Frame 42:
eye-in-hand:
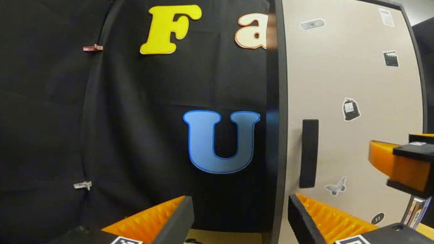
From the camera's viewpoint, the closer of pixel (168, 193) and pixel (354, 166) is pixel (354, 166).
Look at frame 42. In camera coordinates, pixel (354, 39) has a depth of 35.5cm.
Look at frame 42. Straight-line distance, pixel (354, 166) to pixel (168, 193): 75.0cm.
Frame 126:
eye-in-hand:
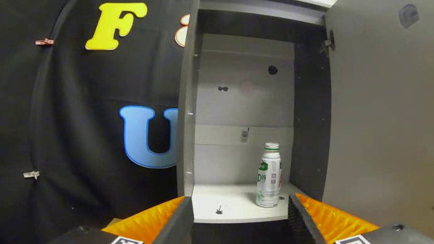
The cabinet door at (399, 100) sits 23.4cm from the camera.
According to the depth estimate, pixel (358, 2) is 29.1cm from the camera.
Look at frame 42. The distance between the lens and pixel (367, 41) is 34.8cm.
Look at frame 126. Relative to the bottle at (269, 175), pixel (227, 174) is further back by 23.0cm.
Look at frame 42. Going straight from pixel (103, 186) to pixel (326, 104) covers 97.6cm.
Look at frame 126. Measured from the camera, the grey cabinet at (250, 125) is 72.6cm away.
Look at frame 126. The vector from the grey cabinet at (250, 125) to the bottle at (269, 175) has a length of 26.7cm.
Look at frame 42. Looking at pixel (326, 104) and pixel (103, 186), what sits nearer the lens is pixel (326, 104).
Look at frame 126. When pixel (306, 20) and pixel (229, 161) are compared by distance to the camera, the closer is pixel (306, 20).
